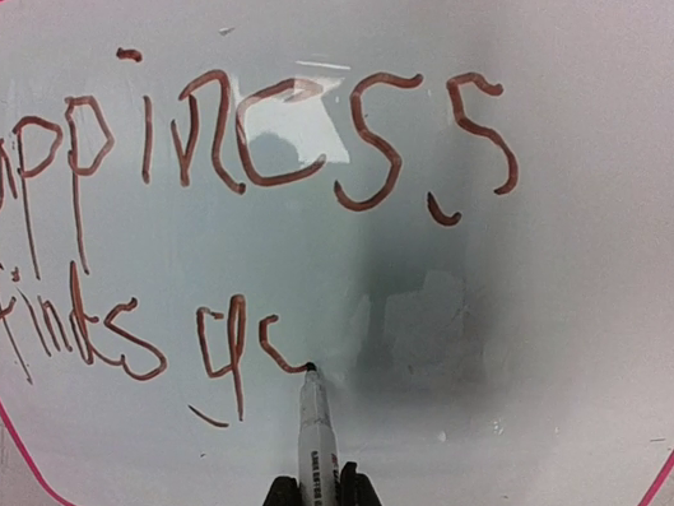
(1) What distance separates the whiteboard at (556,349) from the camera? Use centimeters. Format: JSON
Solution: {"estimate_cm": 14.0}
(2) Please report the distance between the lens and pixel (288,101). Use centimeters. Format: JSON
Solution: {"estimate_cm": 11.8}
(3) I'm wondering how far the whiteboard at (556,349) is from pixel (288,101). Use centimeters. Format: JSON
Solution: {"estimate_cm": 12.1}
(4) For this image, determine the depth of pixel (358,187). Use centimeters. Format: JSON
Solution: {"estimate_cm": 12.6}
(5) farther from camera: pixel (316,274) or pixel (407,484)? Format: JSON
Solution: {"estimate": "pixel (407,484)"}
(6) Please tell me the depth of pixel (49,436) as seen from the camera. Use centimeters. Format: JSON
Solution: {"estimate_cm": 19.4}
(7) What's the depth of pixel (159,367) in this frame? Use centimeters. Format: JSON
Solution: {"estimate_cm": 15.9}
